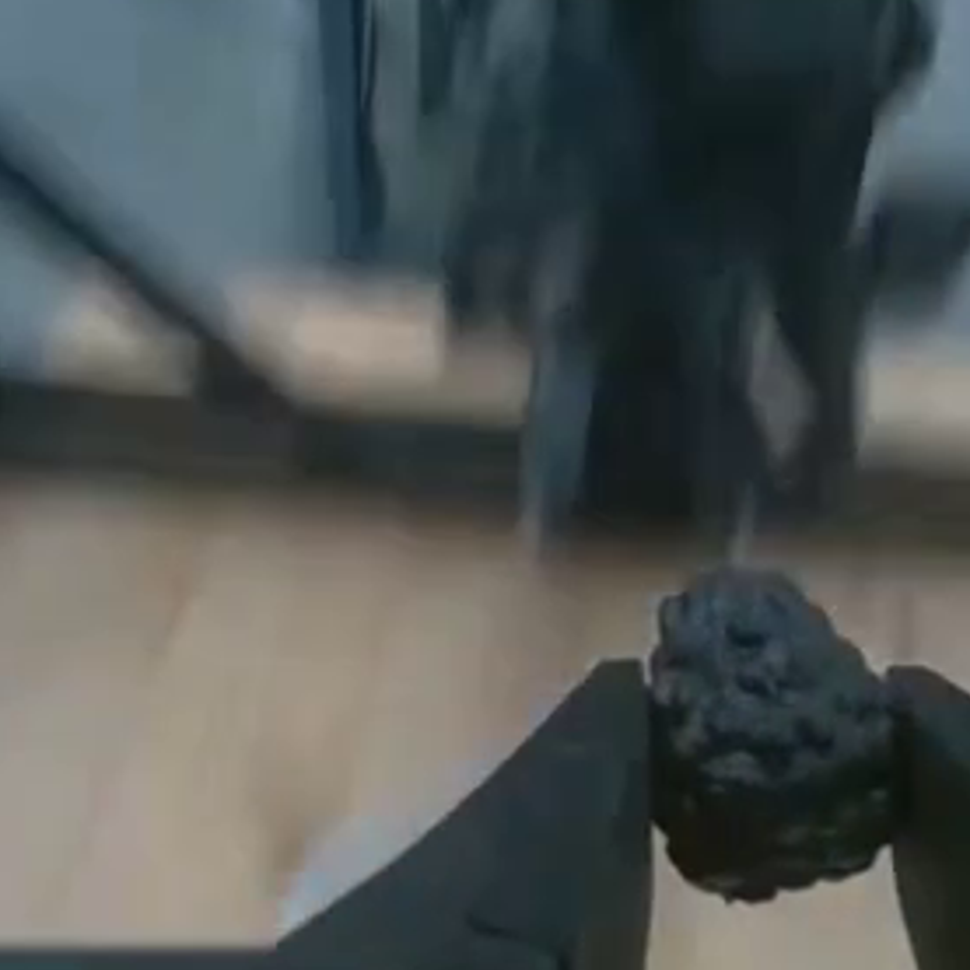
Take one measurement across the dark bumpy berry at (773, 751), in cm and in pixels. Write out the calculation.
Actual size ~ 2.8 cm
Opposite edges: (770, 571), (777, 890)
Size in pixels = sqrt((777 - 770)**2 + (890 - 571)**2) = 319 px
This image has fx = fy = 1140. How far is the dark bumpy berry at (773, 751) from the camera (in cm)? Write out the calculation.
Distance from the camera = focal length * actual size / size in pixels = 1140 * 2.8 / 319 = 10.0 cm
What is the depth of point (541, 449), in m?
0.57
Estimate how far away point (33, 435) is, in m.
0.57
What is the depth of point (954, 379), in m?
0.69
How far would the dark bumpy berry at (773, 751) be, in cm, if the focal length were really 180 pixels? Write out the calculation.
Distance from the camera = focal length * actual size / size in pixels = 180 * 2.8 / 319 = 1.6 cm
